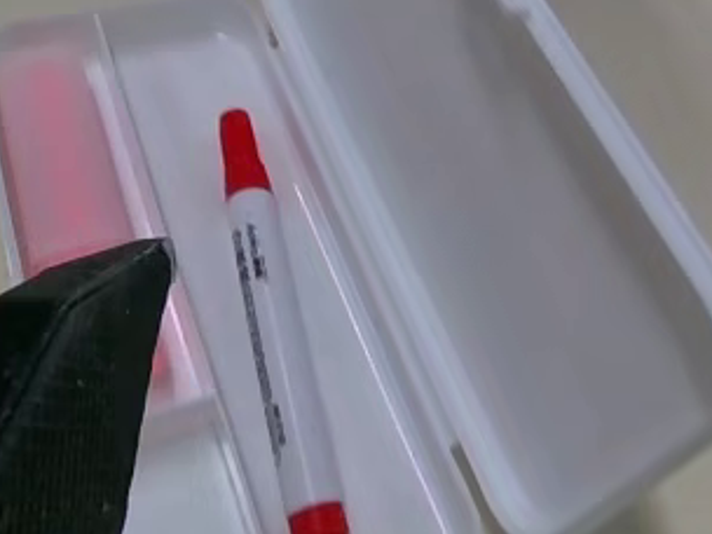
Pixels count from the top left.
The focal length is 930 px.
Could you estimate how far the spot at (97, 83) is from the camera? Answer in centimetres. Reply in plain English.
The camera is 28.1 cm from the spot at (97, 83).
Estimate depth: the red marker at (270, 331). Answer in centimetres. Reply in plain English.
Looks like 24.2 cm.
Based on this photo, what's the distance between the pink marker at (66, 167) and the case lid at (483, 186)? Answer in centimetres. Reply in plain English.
I'd say 11.7 cm.
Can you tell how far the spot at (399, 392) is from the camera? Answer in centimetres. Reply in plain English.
Its depth is about 24.3 cm.
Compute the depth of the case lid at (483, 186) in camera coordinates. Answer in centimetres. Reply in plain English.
Its depth is about 21.7 cm.
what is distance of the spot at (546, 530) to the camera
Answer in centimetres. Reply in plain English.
I'd say 20.8 cm.
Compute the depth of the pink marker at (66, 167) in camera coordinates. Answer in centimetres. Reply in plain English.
I'd say 25.7 cm.
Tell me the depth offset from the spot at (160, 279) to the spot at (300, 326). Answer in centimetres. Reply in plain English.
Roughly 14.4 cm farther from the camera.
